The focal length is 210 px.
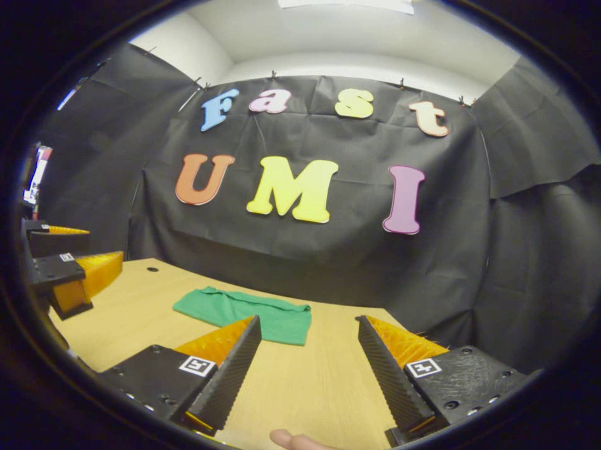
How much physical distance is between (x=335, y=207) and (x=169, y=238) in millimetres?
814

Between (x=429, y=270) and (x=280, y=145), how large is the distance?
0.917 m

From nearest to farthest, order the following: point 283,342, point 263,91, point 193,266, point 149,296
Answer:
point 283,342, point 149,296, point 193,266, point 263,91

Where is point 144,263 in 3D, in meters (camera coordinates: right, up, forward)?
(-0.779, -0.205, 0.753)

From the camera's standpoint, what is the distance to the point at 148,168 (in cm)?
86.2

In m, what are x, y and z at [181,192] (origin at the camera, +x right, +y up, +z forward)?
(-0.604, 0.192, 0.877)

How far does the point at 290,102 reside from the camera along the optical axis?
90.1 cm

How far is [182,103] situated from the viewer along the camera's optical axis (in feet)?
3.046

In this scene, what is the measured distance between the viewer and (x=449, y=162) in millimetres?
691

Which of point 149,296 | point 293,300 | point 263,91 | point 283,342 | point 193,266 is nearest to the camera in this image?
point 283,342

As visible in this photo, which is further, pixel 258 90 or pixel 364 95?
pixel 258 90

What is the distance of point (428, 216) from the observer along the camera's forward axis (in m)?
0.698

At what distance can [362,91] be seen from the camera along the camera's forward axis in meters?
0.827

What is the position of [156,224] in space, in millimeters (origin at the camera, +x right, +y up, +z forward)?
(-758, 9, 854)

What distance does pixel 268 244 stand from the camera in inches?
31.41

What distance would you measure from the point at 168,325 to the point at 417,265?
89.3 cm

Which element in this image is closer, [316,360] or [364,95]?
[316,360]

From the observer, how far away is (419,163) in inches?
28.49

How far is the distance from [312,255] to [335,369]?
0.496m

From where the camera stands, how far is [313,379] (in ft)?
0.938

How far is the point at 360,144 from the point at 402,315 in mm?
876

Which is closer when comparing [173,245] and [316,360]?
[316,360]

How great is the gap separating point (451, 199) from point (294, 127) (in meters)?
0.822
